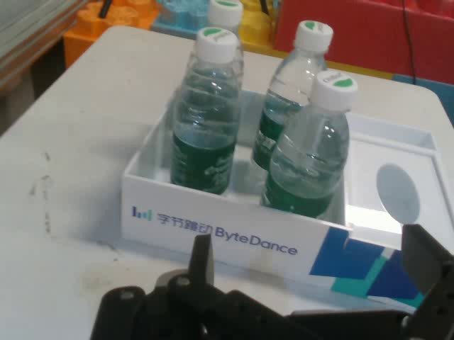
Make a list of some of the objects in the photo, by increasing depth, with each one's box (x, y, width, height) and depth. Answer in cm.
- clear plastic water bottle: [261, 70, 97, 147]; 32.9 cm
- clear plastic water bottle: [171, 27, 68, 167]; 35.2 cm
- clear plastic water bottle: [250, 21, 83, 163]; 40.6 cm
- orange toy block: [63, 0, 97, 67]; 90.0 cm
- red toy block: [275, 0, 179, 84]; 99.2 cm

